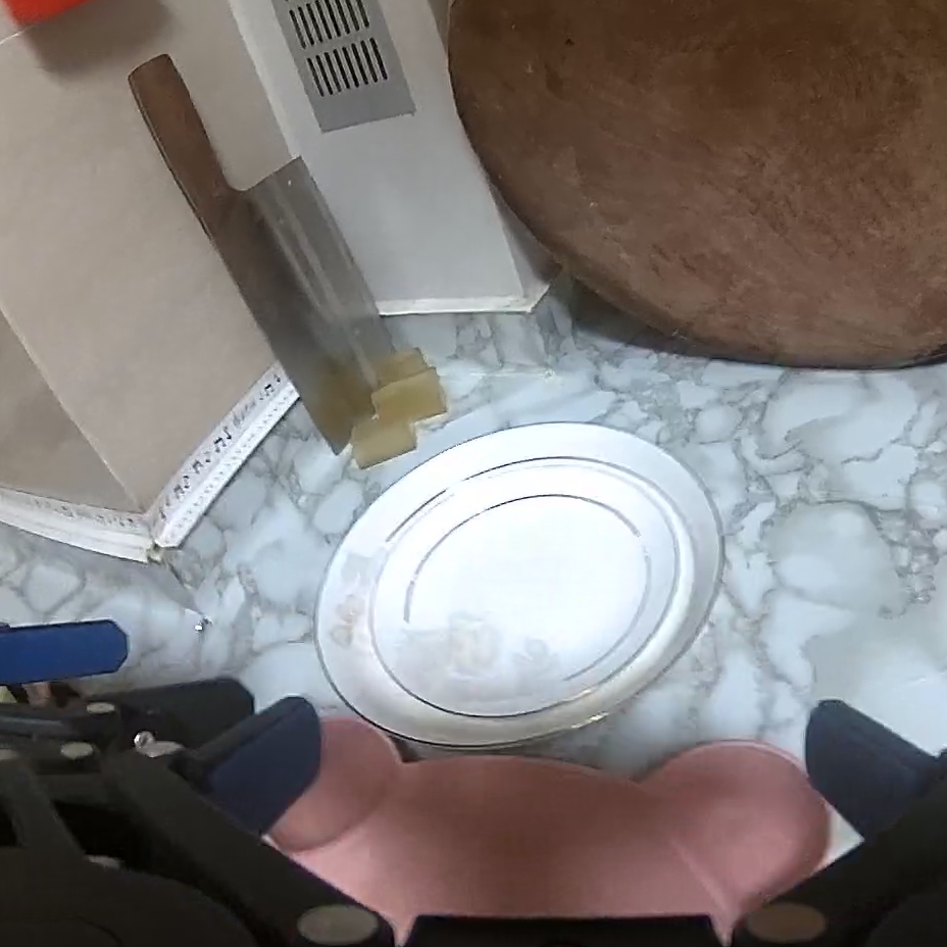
check: width of the white plate at pixel column 539, row 567 < 10 centimetres? (Y/N) Answer: N
Camera-to-round cutting board at pixel column 816, row 98 range? No need to be exact. Write numbers in words. Answer: thirty-three centimetres
